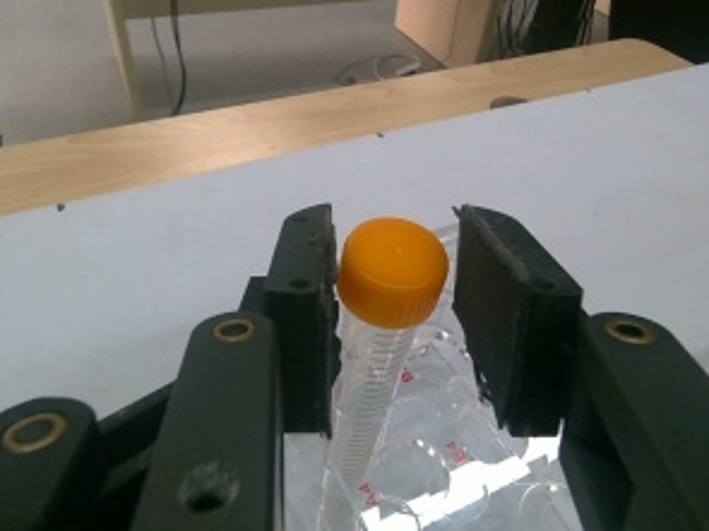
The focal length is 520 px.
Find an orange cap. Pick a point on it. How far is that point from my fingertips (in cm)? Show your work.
Where the fingertips would meet: pixel (390, 251), depth ~ 11.2 cm
Orange cap: pixel (395, 263), depth ~ 8.5 cm
Forward = object depth - fingertip depth = 8.5 - 11.2 = -2.7 cm
Right of the fingertips ~ -0.1 cm
Down from the fingertips ~ 0.1 cm
Straight-line distance = sqrt(forward**2 + right**2 + down**2) = sqrt((-2.7)**2 + (-0.1)**2 + 0.1**2) = 2.7 cm
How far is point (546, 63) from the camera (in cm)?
50.8
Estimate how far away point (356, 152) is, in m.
0.336
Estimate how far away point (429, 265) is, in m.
0.086
